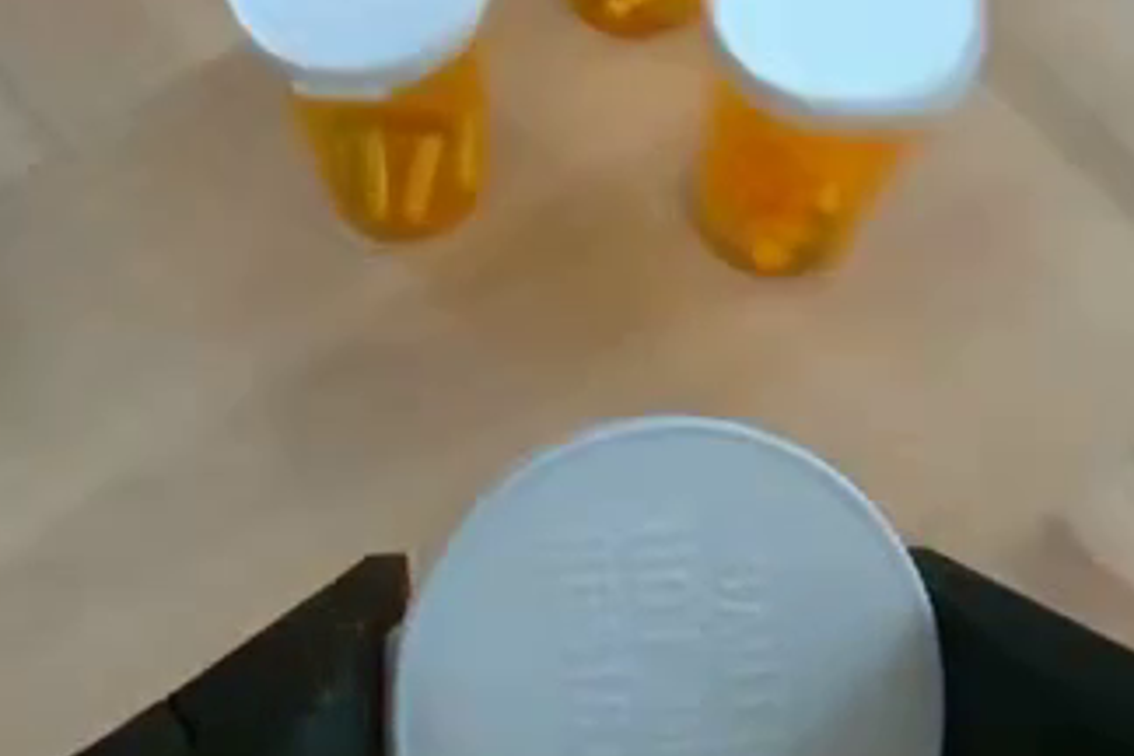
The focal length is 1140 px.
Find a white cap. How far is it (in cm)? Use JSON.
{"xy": [666, 677], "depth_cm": 9.1}
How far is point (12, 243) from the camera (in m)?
0.247
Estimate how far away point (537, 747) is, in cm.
8.9
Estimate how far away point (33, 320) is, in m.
0.241
